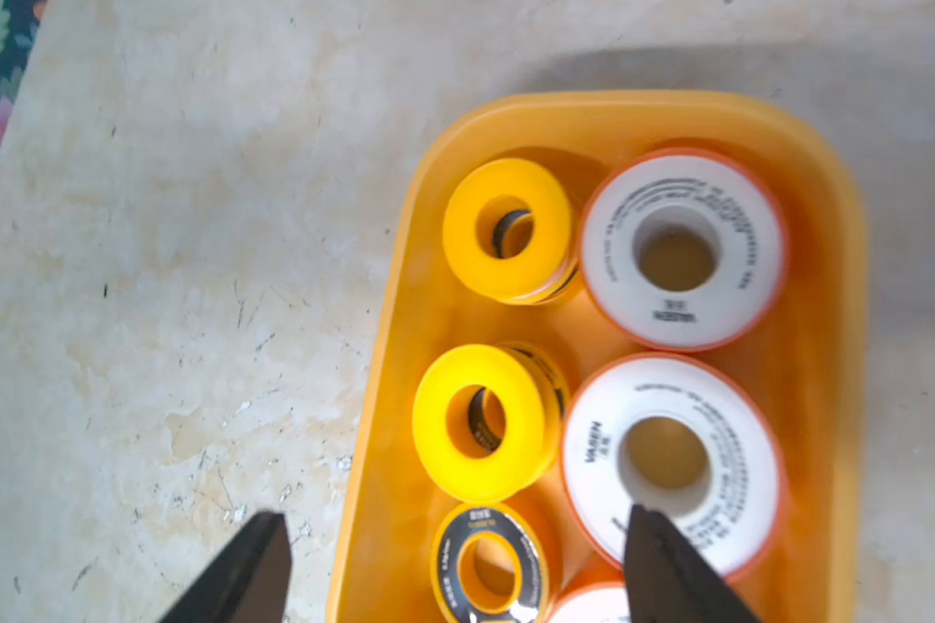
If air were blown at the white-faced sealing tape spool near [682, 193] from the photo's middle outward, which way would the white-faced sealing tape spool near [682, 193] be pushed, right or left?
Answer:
right
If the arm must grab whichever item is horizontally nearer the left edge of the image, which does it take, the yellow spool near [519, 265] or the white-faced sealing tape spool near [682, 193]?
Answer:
the yellow spool
